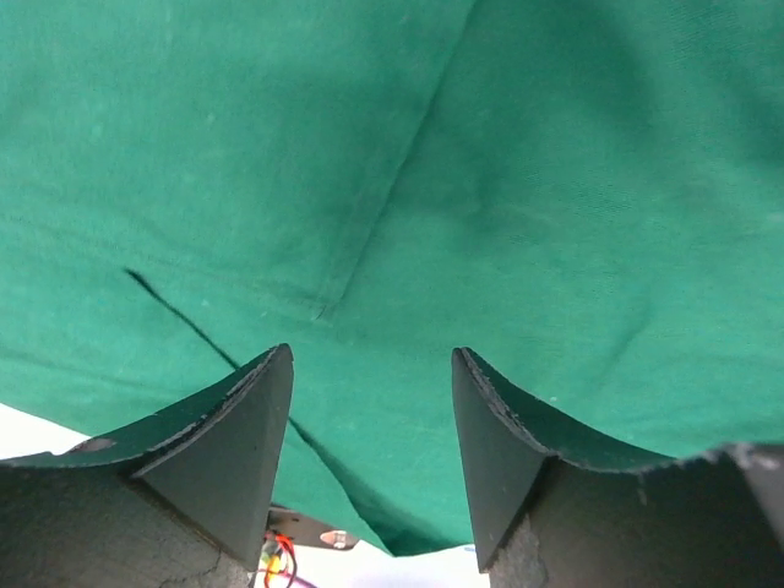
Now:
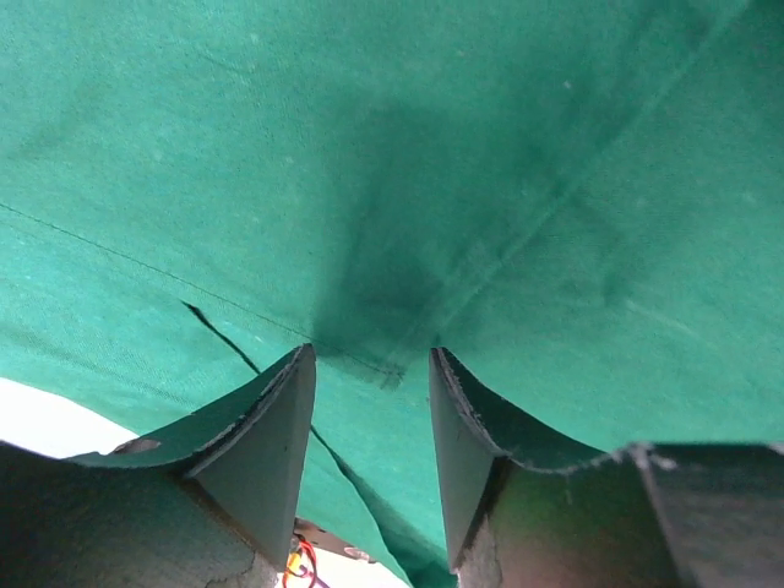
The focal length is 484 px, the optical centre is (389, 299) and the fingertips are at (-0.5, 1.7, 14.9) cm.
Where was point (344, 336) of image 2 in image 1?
[279, 279]
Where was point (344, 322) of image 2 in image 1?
[277, 264]
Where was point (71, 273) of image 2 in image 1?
[22, 267]
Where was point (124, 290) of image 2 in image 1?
[75, 275]
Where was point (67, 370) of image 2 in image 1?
[24, 372]
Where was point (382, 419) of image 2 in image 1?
[328, 365]
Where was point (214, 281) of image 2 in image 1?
[158, 245]
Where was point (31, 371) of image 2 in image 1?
out of view
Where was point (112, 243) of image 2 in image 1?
[60, 223]
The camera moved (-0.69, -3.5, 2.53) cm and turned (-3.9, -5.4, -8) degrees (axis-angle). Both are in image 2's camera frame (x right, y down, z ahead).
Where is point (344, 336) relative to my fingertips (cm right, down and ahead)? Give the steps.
Same point in image 1: (279, 279)
Lens distortion: small
With the camera's turn undone = (279, 279) rotated by (3.9, 5.4, 8) degrees = (332, 235)
Shift in y = 235 - 336 = -101 px
Pixels from centre = 235 - 299 = -64 px
Depth = (focal length * move down - pixels from centre * move ahead) / shift = (484 * (-3.5) - (-64) * 2.53) / (-101) = (-1694 - (-161.92)) / (-101) = -1532.08 / (-101) = 15.2 cm
Right of the camera = (x - centre x) * depth / focal length = (344 - 389) * 15.2 / 484 = -1.4 cm
Down from the camera = (y - centre y) * depth / focal length = (336 - 299) * 15.2 / 484 = 1.2 cm
Offset = (right, down, depth) - fingertips = (-1.4, 1.2, 15.2) - (-0.5, 1.7, 14.9) = (-0.9, -0.5, 0.3) cm
If I closed now, would that point be between the fingertips? maybe
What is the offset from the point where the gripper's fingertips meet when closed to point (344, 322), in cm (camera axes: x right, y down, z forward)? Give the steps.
Same point in image 1: (277, 264)
Lens distortion: small
With the camera's turn undone = (277, 264) rotated by (3.9, 5.4, 8) degrees = (331, 220)
Shift in y = 220 - 322 = -102 px
Pixels from centre = 220 - 299 = -79 px
Depth = (focal length * move down - pixels from centre * move ahead) / shift = (484 * (-3.5) - (-79) * 2.53) / (-102) = (-1694 - (-199.87)) / (-102) = -1494.13 / (-102) = 14.6 cm
Right of the camera = (x - centre x) * depth / focal length = (344 - 389) * 14.6 / 484 = -1.4 cm
Down from the camera = (y - centre y) * depth / focal length = (322 - 299) * 14.6 / 484 = 0.7 cm
Offset = (right, down, depth) - fingertips = (-1.4, 0.7, 14.6) - (-0.5, 1.7, 14.9) = (-0.9, -1.0, -0.3) cm
If I closed now, would that point be between the fingertips? maybe
